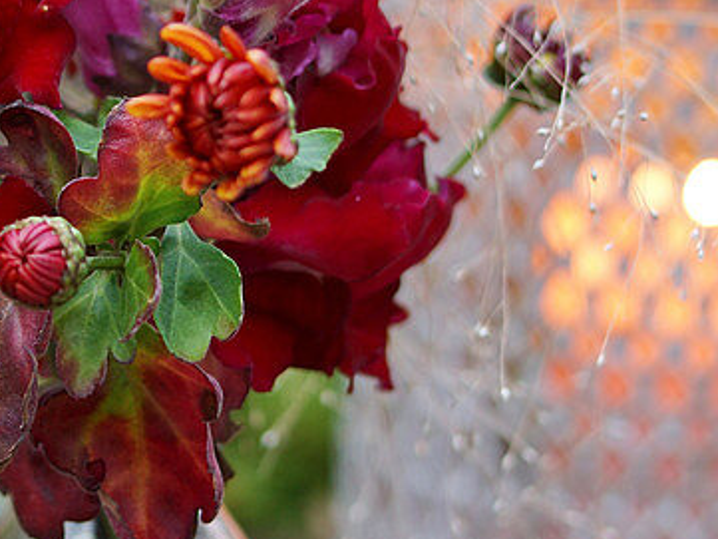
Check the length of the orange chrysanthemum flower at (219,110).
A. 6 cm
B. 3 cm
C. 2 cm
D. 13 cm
B. 3 cm

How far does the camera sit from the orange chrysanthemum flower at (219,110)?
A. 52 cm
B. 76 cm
A. 52 cm

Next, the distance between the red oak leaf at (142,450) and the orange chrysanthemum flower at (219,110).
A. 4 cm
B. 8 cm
B. 8 cm

